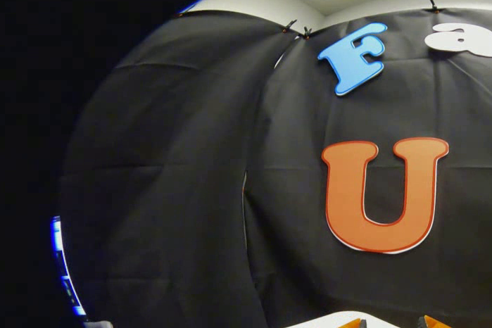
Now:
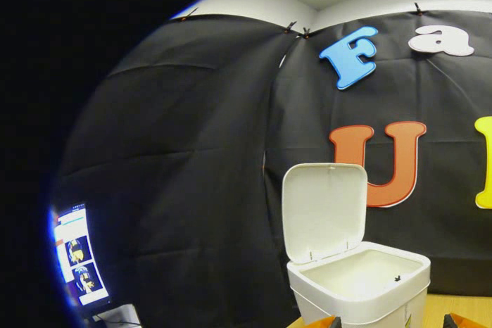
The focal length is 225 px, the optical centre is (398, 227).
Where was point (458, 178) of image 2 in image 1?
[490, 217]
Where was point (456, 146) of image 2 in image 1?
[488, 173]
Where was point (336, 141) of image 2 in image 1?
[330, 161]
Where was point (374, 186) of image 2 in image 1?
[376, 225]
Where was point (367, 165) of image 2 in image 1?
[369, 195]
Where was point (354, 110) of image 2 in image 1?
[355, 121]
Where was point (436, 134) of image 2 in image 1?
[461, 157]
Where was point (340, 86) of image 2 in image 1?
[339, 91]
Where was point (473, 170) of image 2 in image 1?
out of view
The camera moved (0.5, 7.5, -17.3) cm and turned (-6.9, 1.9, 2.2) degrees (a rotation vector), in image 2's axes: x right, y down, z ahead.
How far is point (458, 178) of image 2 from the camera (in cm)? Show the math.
Same point in image 1: (490, 217)
Lens distortion: too large to triangulate
Depth by eye ≈ 61.5 cm
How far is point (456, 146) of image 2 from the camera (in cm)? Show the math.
Same point in image 1: (488, 173)
Lens distortion: too large to triangulate
Depth by eye ≈ 60.0 cm
